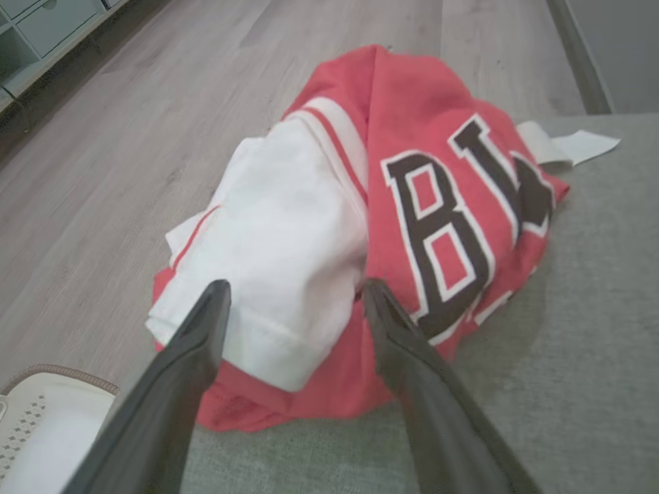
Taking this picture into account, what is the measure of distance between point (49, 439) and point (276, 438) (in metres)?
0.542

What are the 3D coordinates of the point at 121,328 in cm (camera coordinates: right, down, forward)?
(-41.9, 16.4, 62.8)

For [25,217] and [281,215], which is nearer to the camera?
[281,215]

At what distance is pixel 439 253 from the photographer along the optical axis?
113 millimetres

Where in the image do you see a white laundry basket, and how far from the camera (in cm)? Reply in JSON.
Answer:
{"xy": [27, 432], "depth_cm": 43.4}

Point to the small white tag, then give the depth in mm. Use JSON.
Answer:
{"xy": [577, 145], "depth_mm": 194}

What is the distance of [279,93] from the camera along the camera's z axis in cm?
101.2

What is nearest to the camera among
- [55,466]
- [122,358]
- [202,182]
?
[55,466]

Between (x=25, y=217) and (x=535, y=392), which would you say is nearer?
(x=535, y=392)

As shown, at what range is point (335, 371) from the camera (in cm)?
11.3

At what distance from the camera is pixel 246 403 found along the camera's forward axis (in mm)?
132

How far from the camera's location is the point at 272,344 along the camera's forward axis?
103 millimetres

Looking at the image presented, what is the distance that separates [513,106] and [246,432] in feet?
2.845

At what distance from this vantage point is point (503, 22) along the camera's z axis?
991 millimetres

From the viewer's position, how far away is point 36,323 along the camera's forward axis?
26.59 inches

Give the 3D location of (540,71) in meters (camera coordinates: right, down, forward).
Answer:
(0.493, -0.411, 0.833)

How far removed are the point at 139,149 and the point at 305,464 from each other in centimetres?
113.0

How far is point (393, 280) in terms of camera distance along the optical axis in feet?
0.352

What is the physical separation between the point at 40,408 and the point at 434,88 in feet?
2.140
